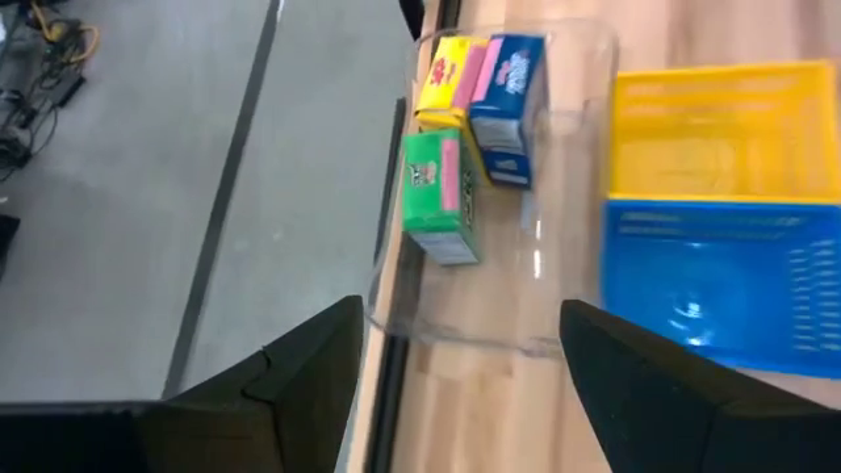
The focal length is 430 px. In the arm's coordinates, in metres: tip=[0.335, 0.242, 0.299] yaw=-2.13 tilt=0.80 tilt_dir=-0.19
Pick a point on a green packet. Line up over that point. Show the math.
Green packet: pixel (440, 197)
Going straight down, the gripper lands at: (556, 382)
Gap right in the picture: about -0.053 m
Gap up in the picture: about 0.112 m
Picture right, in the arm's axes = (cos(yaw), sin(yaw)) = (cos(-2.13), sin(-2.13)) = (-0.531, -0.848)
Picture up, in the arm's axes = (-sin(yaw), cos(yaw)) = (0.848, -0.531)
Move = gap right * picture right + gap up * picture up = -0.053 * (-0.531, -0.848) + 0.112 * (0.848, -0.531) = (0.123, -0.015) m
Goal = tip + move = (0.335, 0.242) + (0.123, -0.015) = (0.458, 0.227) m
Distance to move = sqrt(0.123^2 + (-0.015)^2) = 0.124 m
Lined up to begin with (within 0.02 m)? 0.124 >= 0.02, so no
